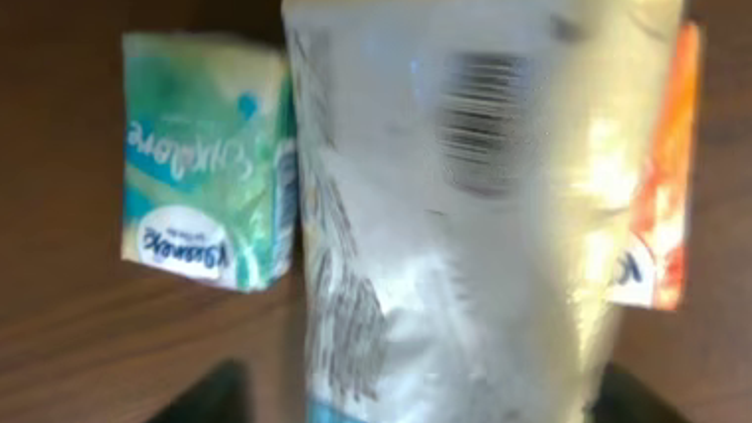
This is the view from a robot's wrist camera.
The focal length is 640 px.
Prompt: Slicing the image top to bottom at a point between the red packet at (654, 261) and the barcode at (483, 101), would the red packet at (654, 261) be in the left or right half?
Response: right

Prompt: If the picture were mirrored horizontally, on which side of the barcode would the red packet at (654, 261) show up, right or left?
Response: left

